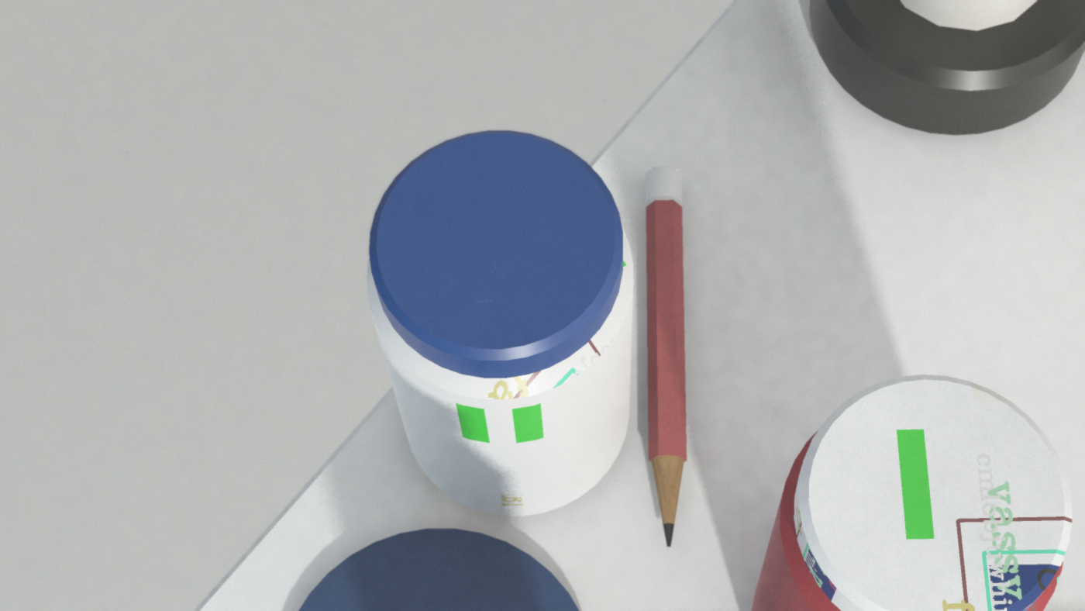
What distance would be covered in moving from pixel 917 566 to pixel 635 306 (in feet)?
0.572

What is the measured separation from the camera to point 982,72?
0.550 meters

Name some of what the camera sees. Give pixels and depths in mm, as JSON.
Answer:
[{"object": "pencil", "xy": [666, 338], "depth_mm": 547}]

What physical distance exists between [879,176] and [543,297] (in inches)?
7.00

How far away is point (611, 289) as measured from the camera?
437 mm

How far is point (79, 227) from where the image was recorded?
1564 mm

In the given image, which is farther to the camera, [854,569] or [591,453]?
[591,453]

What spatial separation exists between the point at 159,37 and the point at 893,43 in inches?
46.13

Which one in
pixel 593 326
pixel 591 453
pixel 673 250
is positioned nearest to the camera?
pixel 593 326

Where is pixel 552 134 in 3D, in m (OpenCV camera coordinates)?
(0.009, -0.142, 1.585)

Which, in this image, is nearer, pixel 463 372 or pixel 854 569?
pixel 854 569

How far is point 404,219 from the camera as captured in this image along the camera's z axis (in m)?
0.444

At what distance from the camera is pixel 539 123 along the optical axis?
5.214 ft

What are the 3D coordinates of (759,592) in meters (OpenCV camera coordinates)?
(0.056, 0.074, 0.490)

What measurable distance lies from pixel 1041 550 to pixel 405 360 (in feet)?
0.494

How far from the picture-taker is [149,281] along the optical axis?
1.543 metres

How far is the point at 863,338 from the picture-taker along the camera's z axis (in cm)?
55.6

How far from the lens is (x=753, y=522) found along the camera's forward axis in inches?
21.06
